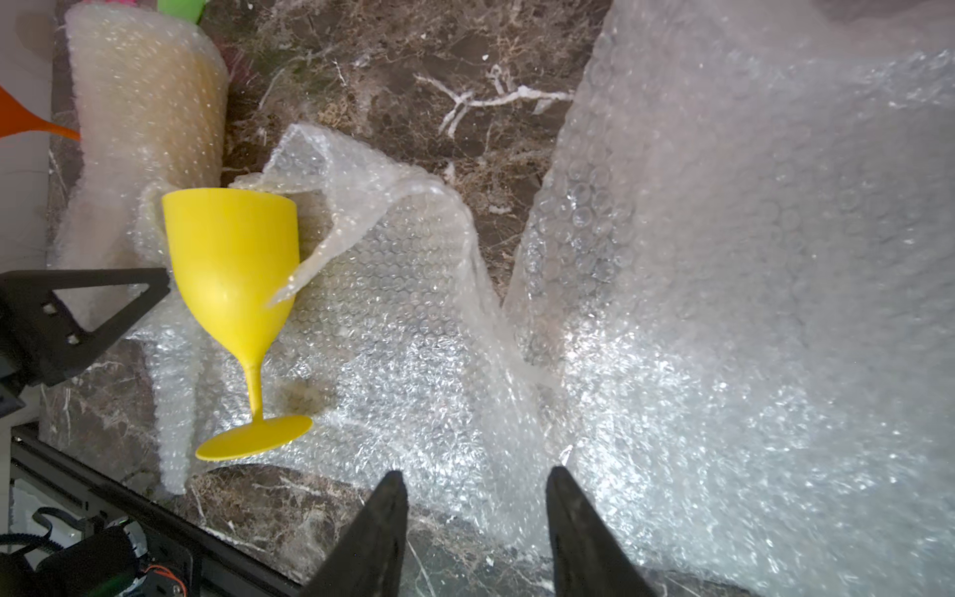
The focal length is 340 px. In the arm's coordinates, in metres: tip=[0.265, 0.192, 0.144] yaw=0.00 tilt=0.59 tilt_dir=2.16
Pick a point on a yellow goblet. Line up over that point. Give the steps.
Yellow goblet: pixel (230, 229)
Spot straight below the gripper: (547, 382)
Offset right in the image ≈ -0.196 m
Offset up in the image ≈ 0.093 m
Image right, in the arm's axes = (cos(yaw), sin(yaw)) = (cos(0.00), sin(0.00)) = (1.000, 0.000)
Image up, in the arm's axes = (-sin(yaw), cos(yaw)) = (0.000, 1.000)
Move = offset right × image right + offset up × image up = -0.196 × (1.000, 0.000) + 0.093 × (0.000, 1.000) = (-0.196, 0.093) m
Goal = tip + move = (0.265, 0.192) + (-0.196, 0.093) = (0.069, 0.285) m
Length of the move = √((-0.196)² + 0.093²) = 0.217 m
Already lined up (within 0.02 m)? 0.217 ≥ 0.02, so no
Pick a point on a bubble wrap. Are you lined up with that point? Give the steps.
Bubble wrap: pixel (731, 299)
Spot straight below the gripper: (547, 382)
Offset right in the image ≈ 0.099 m
Offset up in the image ≈ 0.052 m
Image right, in the arm's axes = (cos(yaw), sin(yaw)) = (cos(0.00), sin(0.00)) = (1.000, 0.000)
Image up, in the arm's axes = (-sin(yaw), cos(yaw)) = (0.000, 1.000)
Move = offset right × image right + offset up × image up = 0.099 × (1.000, 0.000) + 0.052 × (0.000, 1.000) = (0.099, 0.052) m
Goal = tip + move = (0.265, 0.192) + (0.099, 0.052) = (0.364, 0.244) m
Length of the move = √(0.099² + 0.052²) = 0.112 m
Lined up (within 0.02 m)? 0.112 ≥ 0.02, so no
